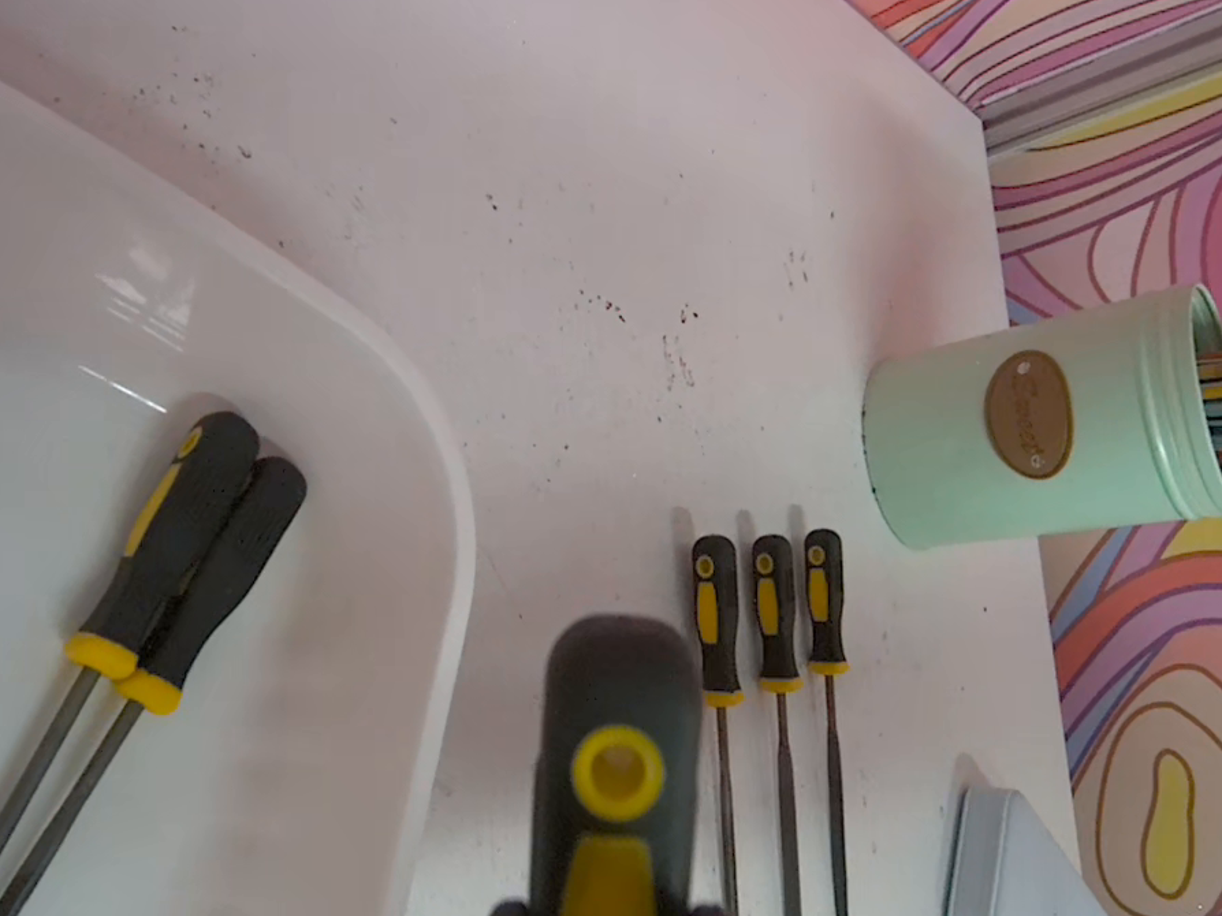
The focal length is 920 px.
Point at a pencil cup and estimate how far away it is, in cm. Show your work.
Pixel: (1035, 427)
Endpoints: (1033, 324), (1065, 530)
Apparent size = sqrt((1065 - 1033)**2 + (530 - 324)**2) = 208 px
Real size ~ 9.6 cm
Depth = focal length * real size / apparent size = 920 * 9.6 / 208 = 42.5 cm
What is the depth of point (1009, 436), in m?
0.446
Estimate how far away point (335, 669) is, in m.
0.229
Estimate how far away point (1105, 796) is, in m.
0.679
